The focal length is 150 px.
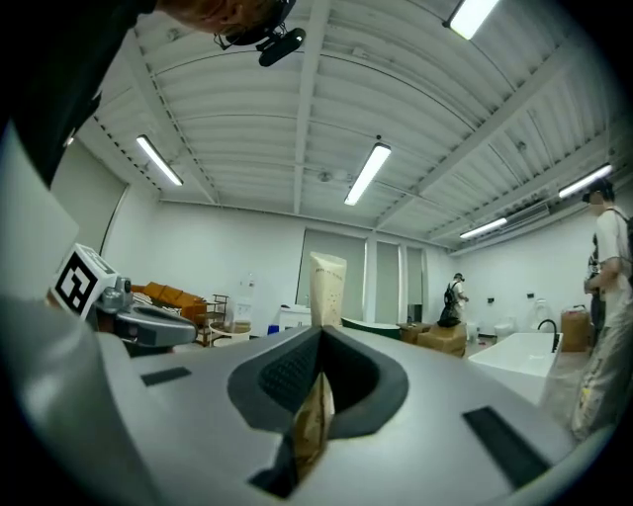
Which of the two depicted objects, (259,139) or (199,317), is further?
(199,317)

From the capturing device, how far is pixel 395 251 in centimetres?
390.7

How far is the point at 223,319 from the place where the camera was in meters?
2.558

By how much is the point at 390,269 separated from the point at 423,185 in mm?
2320

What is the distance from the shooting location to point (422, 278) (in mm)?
3954

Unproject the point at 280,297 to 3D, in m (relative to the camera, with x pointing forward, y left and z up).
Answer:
(2.991, 0.855, -0.974)

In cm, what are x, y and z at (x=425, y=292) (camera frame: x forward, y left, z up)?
(376.3, -303.3, -118.2)

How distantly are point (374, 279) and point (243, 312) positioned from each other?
293.3cm

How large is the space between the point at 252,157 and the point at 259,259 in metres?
1.999

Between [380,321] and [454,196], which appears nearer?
[454,196]

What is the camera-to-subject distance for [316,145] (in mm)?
1774

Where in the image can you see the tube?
[327, 288]

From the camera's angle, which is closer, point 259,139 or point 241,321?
point 259,139

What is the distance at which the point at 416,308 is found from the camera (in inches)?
147.85

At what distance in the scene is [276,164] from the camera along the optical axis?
7.090ft

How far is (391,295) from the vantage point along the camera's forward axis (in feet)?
11.729

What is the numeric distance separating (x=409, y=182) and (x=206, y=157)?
348.7 cm

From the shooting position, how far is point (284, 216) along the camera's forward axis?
3.468 metres
